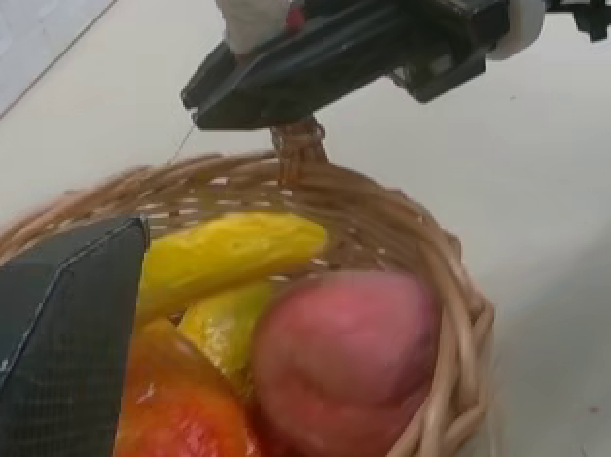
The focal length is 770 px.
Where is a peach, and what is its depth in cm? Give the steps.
Location: (341, 366)
Endpoints: (251, 373), (432, 373)
Apparent size = 432 - 251 = 181 px
Physical size ~ 5.6 cm
Distance from the camera = focal length * physical size / apparent size = 770 * 5.6 / 181 = 23.8 cm
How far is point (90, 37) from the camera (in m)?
0.644
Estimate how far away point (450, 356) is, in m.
0.212
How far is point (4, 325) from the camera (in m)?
0.068
